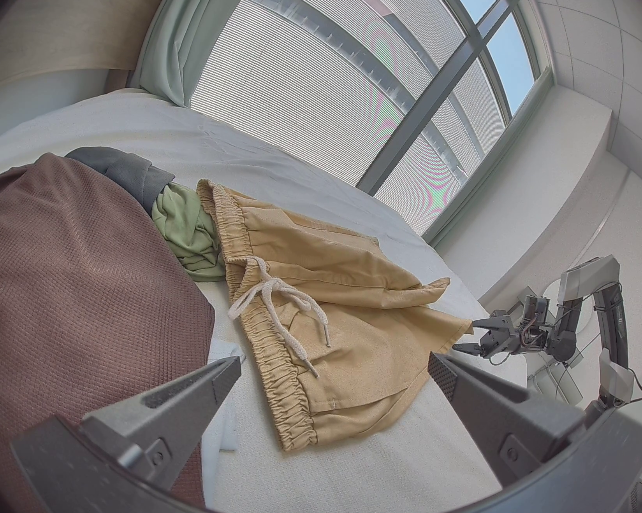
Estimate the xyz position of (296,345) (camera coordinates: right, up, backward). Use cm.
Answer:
(-2.2, -7.7, -16.5)

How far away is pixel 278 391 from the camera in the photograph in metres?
0.14

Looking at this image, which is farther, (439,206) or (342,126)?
(439,206)

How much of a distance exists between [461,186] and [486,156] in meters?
0.41

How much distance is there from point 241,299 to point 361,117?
55.94 inches

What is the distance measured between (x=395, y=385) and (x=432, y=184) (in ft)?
6.23

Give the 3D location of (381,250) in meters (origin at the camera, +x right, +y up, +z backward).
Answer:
(0.177, 0.019, -0.576)

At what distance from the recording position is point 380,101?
1116 mm

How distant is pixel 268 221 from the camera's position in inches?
8.37

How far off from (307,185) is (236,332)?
1.945ft

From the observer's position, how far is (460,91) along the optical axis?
3.531 feet

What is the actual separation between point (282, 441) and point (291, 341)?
82 millimetres

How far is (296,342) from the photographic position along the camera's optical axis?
16.7 cm

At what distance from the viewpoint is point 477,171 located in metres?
1.56

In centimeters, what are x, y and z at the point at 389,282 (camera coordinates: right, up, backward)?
(10.9, -4.2, -30.8)

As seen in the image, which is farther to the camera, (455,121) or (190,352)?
(455,121)

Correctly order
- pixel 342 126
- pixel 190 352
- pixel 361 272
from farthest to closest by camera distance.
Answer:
pixel 342 126, pixel 361 272, pixel 190 352

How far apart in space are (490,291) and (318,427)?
88.07 inches

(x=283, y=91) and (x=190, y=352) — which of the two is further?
(x=283, y=91)

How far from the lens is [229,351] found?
0.15 m

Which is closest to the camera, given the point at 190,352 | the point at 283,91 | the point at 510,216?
the point at 190,352

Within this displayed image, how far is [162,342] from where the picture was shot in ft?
0.35

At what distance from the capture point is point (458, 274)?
70.55 inches
